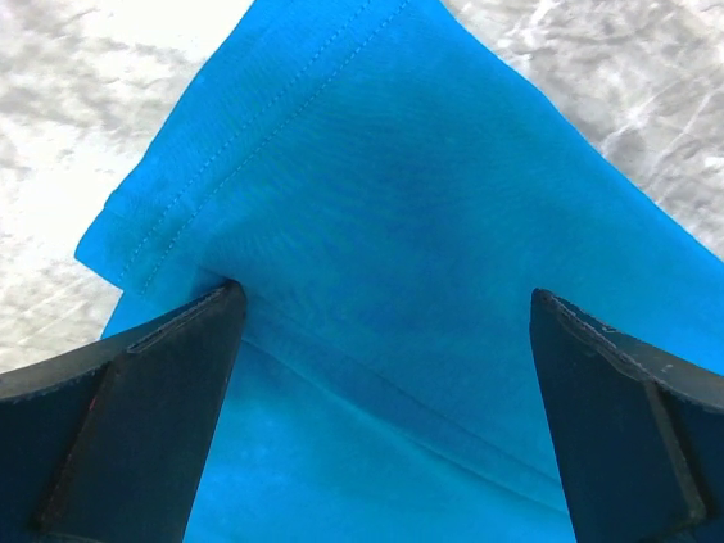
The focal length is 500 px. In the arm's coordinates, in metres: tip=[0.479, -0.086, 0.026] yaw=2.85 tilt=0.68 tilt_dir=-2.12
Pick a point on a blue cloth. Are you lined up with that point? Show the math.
Blue cloth: pixel (356, 164)
Going straight down, the gripper lands at: (379, 289)
Gap right in the image ≈ -0.007 m
Gap up in the image ≈ 0.039 m
Image right, in the arm's axes = (cos(yaw), sin(yaw)) = (cos(2.85), sin(2.85)) = (-0.958, 0.287)
Image up, in the arm's axes = (-sin(yaw), cos(yaw)) = (-0.287, -0.958)
Move = gap right × image right + gap up × image up = -0.007 × (-0.958, 0.287) + 0.039 × (-0.287, -0.958) = (-0.004, -0.039) m
New position = tip + move = (0.479, -0.086) + (-0.004, -0.039) = (0.475, -0.125) m
Distance to move = √((-0.004)² + (-0.039)²) = 0.039 m
Lined up (within 0.02 m)? 0.039 ≥ 0.02, so no
